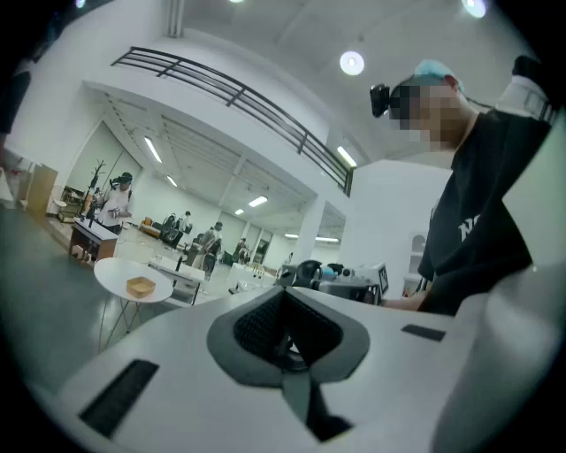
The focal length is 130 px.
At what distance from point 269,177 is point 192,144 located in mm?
1923

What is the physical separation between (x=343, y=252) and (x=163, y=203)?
6853 mm

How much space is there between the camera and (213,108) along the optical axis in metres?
1.463

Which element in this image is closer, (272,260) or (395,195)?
(395,195)

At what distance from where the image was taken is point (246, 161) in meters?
2.533

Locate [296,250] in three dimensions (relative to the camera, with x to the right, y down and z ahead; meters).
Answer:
(0.249, 0.472, 2.345)

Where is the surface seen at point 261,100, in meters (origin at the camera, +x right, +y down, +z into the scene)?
(-0.426, -2.472, 2.077)

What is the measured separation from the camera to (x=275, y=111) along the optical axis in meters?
2.243

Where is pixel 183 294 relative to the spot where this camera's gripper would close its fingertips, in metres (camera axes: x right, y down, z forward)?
(-1.380, 0.914, 1.367)

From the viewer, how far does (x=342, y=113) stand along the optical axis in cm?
291.2

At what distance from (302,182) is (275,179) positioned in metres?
0.880

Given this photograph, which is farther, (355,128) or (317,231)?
(355,128)

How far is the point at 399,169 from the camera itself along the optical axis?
211.6cm

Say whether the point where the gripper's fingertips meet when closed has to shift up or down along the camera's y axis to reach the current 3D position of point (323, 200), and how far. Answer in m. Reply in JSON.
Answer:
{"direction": "up", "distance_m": 0.510}

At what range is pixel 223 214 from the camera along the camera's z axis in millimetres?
5332

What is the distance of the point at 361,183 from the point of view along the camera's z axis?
9.170 ft

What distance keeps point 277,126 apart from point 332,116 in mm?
2095

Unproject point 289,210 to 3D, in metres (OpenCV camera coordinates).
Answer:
(0.214, -0.446, 4.130)

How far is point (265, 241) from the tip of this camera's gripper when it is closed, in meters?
5.287

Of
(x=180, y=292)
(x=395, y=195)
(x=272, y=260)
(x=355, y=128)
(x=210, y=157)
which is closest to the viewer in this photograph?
(x=180, y=292)

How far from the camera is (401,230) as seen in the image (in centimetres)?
182.0

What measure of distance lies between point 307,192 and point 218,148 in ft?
6.550

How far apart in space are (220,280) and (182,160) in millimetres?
3889

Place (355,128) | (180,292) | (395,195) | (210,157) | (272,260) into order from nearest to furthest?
(180,292), (395,195), (210,157), (355,128), (272,260)

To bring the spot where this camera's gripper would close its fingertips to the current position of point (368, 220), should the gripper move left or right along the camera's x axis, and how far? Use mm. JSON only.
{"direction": "right", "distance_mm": 1689}

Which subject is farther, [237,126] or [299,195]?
[299,195]

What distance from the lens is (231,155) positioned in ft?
8.147
